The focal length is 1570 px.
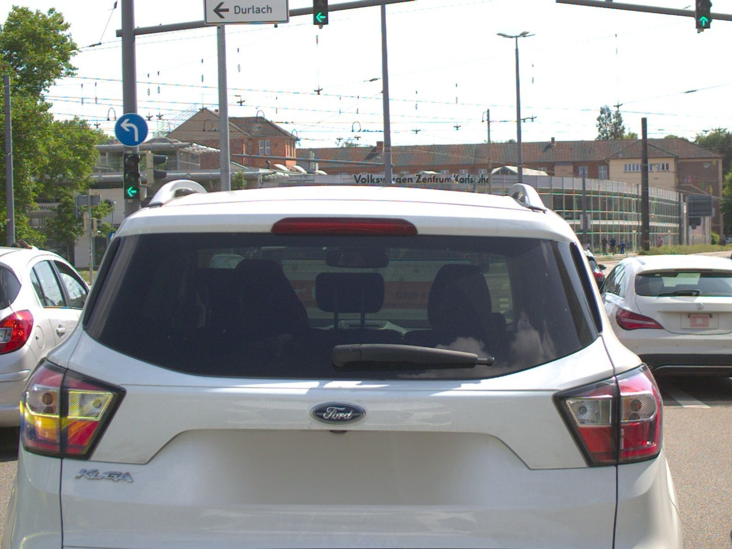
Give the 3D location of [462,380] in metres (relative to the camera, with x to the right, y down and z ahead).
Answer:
(0.22, 0.25, 3.65)

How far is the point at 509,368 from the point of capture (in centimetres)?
362

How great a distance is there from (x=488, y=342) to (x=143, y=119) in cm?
2466

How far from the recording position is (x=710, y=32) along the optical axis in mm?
27860

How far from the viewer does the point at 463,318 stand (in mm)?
3689

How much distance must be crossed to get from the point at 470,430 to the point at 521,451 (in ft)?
0.43

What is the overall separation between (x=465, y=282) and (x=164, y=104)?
80.7 feet

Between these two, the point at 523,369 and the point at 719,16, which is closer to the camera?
the point at 523,369

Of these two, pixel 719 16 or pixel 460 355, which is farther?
pixel 719 16

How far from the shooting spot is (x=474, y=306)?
3652 millimetres

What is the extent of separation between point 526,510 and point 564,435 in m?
0.20

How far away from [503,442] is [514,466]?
0.23 feet

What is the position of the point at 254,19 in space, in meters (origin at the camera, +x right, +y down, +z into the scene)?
(-1.97, -4.48, 27.77)

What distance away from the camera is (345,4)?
27723 millimetres

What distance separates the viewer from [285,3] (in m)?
27.8

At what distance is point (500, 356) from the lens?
3.67 m

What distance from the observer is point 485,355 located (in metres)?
3.60

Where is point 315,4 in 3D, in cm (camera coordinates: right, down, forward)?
(-90, -477, 2786)

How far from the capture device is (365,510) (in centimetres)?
359

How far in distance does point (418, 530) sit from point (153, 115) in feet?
81.4

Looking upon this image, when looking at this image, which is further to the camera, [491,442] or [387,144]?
[387,144]

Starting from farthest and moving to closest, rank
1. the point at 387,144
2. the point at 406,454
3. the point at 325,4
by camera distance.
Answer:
1. the point at 387,144
2. the point at 325,4
3. the point at 406,454

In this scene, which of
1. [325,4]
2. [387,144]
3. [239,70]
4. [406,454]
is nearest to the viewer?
[406,454]
